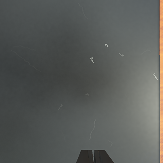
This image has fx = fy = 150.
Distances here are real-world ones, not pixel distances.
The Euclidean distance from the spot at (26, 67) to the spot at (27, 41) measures fifteen millimetres.
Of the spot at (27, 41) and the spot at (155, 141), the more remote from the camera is the spot at (155, 141).
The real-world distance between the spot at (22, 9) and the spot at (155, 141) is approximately one hundred twenty millimetres.
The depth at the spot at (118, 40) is eighty-six millimetres.
